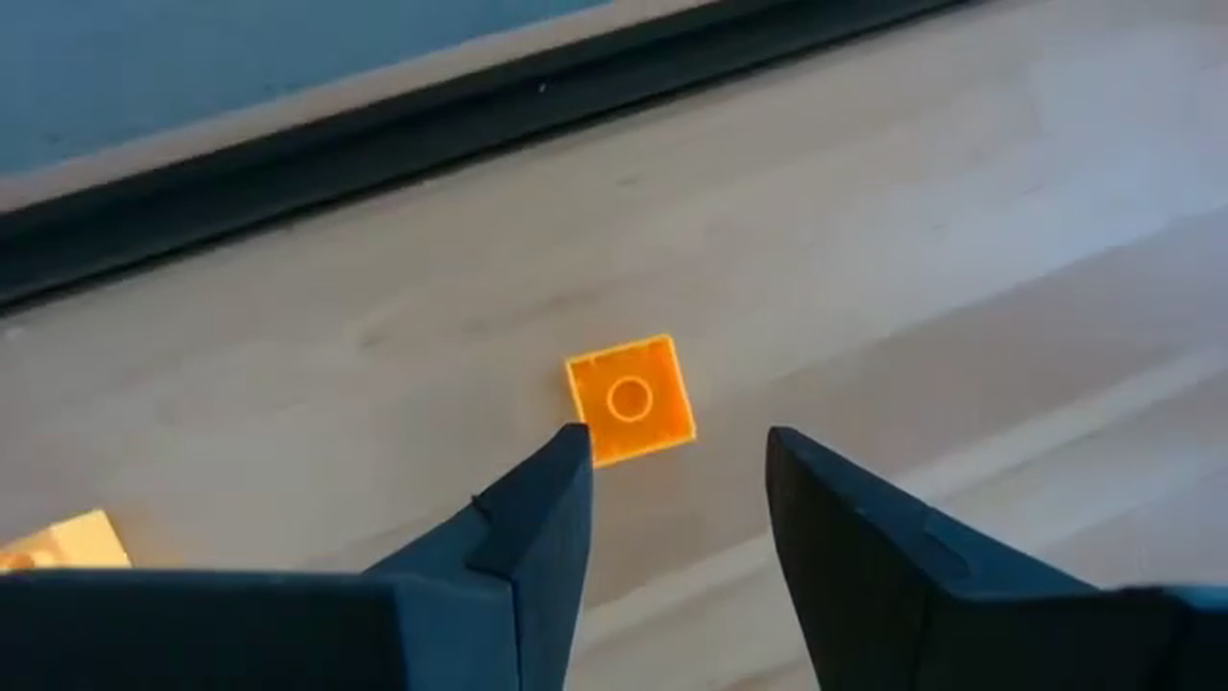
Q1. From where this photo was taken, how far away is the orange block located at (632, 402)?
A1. approximately 19.2cm

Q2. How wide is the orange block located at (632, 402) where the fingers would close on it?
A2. approximately 3.5cm

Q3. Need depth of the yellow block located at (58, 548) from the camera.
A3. approximately 15.9cm

